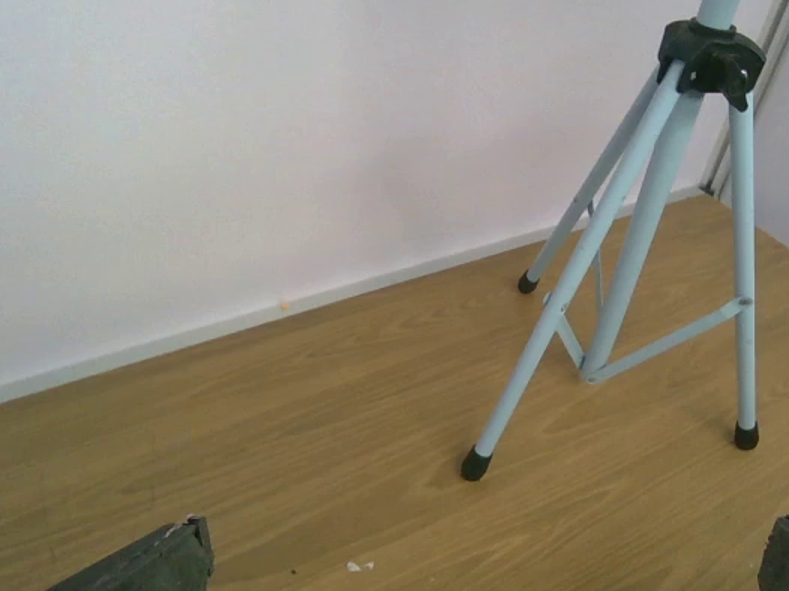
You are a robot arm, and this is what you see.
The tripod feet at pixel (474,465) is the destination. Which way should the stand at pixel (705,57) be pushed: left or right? left
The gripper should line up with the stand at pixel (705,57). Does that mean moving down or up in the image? up
